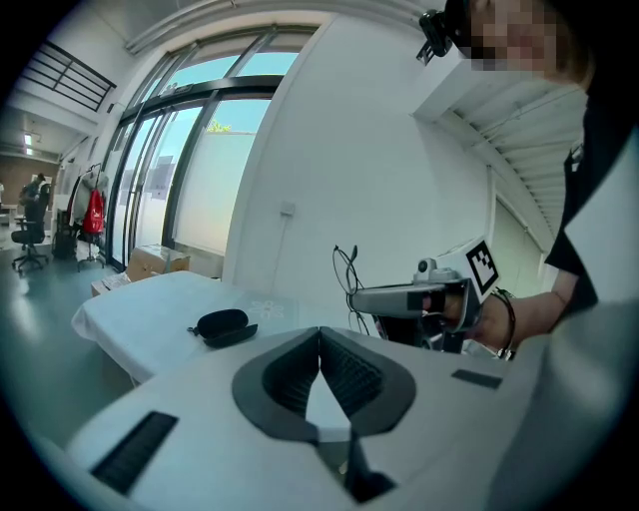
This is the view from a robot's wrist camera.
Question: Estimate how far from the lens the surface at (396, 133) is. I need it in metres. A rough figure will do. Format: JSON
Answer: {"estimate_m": 0.96}

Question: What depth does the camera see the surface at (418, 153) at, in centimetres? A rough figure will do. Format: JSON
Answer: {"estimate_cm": 98}

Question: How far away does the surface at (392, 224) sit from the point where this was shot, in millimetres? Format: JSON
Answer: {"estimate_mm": 1013}

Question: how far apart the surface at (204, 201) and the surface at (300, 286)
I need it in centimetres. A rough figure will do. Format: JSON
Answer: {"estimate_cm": 134}

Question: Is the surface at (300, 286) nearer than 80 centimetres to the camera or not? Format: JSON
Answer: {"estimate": false}

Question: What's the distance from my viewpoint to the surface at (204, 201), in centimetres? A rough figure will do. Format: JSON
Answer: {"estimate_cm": 129}

